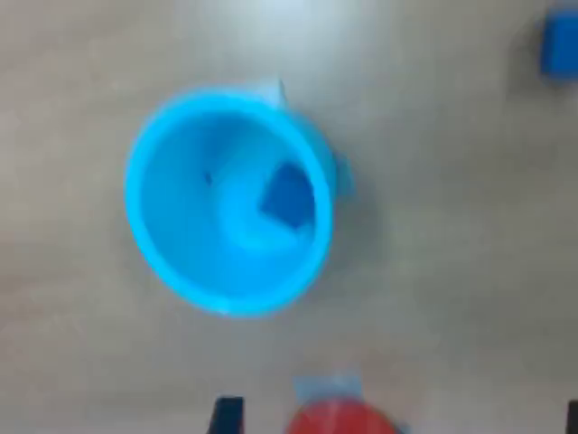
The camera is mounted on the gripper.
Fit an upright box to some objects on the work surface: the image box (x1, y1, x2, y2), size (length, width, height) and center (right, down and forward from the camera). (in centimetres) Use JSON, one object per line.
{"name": "light blue cup", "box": [125, 92, 337, 316], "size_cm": [10.4, 9.8, 7.4], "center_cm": [-2.1, -1.3, 28.8]}

